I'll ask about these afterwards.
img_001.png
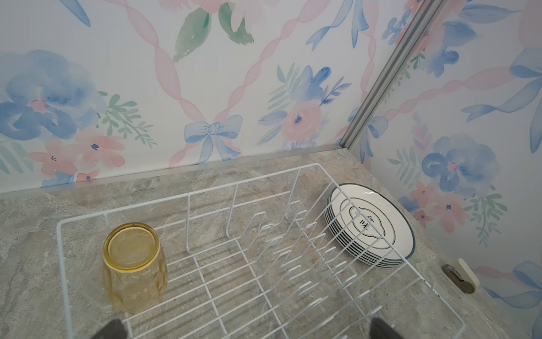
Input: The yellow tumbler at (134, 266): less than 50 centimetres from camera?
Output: yes
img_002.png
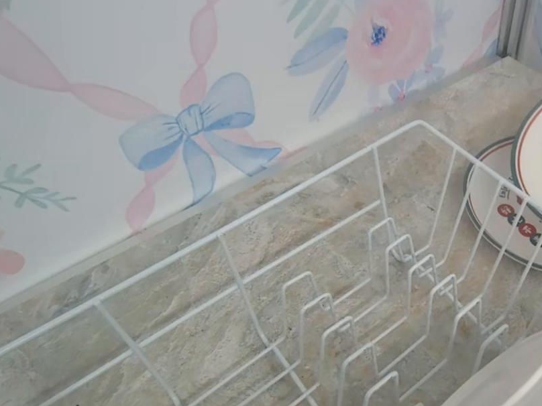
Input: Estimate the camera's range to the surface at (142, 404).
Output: 39.9 centimetres
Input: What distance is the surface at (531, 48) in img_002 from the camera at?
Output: 66.5 centimetres
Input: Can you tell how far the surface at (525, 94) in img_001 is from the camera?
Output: 57.2 centimetres
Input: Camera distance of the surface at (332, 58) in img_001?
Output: 63.4 centimetres
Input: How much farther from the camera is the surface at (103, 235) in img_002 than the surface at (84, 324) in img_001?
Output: 25.8 centimetres
